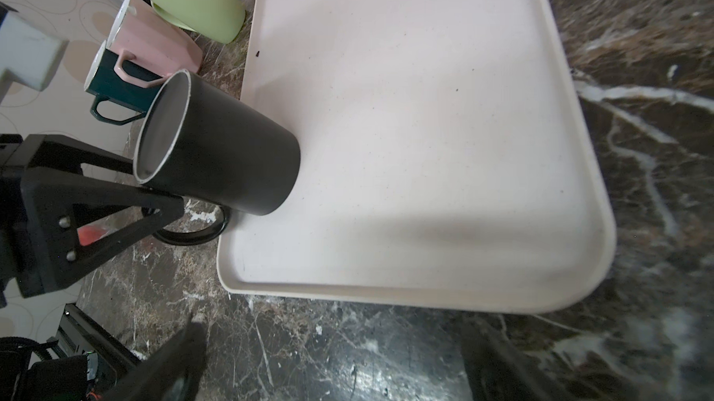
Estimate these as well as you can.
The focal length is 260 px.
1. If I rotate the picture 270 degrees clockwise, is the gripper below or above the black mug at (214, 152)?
above
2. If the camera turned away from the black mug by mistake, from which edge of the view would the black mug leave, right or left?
left
